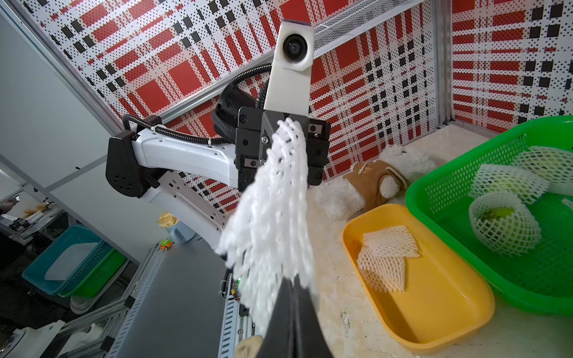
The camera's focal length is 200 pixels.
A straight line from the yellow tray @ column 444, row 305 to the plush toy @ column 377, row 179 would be 26.1cm long.
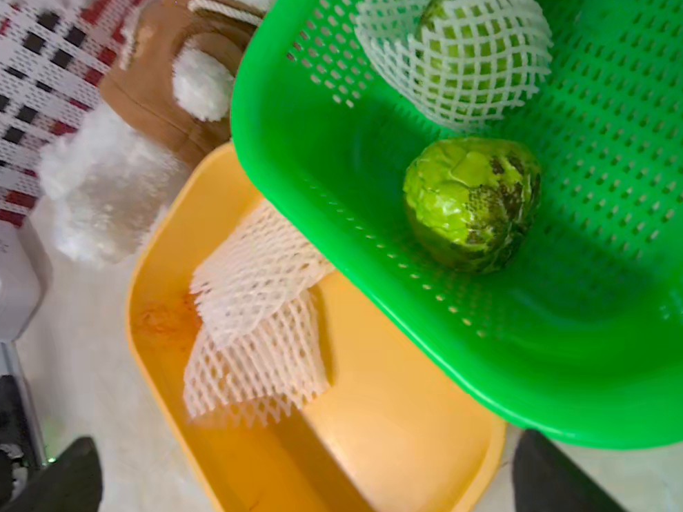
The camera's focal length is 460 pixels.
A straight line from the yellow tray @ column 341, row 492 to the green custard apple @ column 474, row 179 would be 19.4cm long.
